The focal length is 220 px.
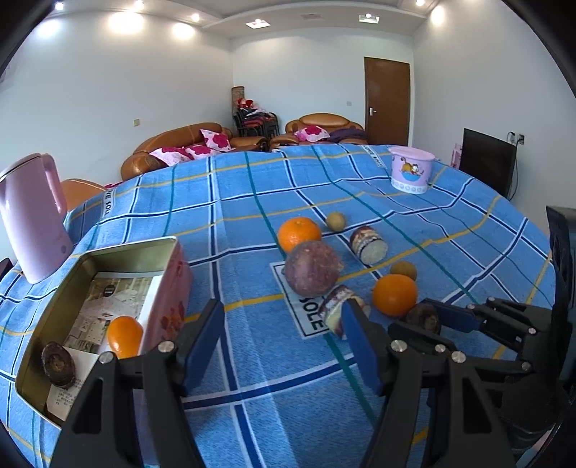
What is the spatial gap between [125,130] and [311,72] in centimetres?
327.8

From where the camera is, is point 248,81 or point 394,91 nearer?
point 394,91

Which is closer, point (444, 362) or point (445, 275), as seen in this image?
point (444, 362)

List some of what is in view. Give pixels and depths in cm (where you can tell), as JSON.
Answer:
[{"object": "pink kettle", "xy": [31, 223]}, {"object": "dark fruit", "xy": [58, 364]}, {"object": "open tin", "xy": [173, 288], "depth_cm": 16.2}]

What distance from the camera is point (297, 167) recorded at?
423 millimetres

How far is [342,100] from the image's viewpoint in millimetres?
3274

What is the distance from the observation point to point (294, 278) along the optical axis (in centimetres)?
17.2

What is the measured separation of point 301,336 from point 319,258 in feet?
0.205

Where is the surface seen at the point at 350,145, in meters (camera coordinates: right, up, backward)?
(0.168, 0.248, -0.482)

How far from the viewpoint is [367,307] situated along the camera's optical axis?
0.493ft

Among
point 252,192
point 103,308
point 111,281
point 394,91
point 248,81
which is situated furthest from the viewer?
point 248,81

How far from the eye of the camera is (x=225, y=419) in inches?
4.09

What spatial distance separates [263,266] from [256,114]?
12.886ft

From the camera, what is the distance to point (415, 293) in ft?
0.509

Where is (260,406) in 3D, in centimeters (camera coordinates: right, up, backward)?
(-1.3, -10.1, -11.1)

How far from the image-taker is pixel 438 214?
302 mm

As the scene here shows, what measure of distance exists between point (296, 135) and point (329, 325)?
11.478ft

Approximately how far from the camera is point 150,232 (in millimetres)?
304
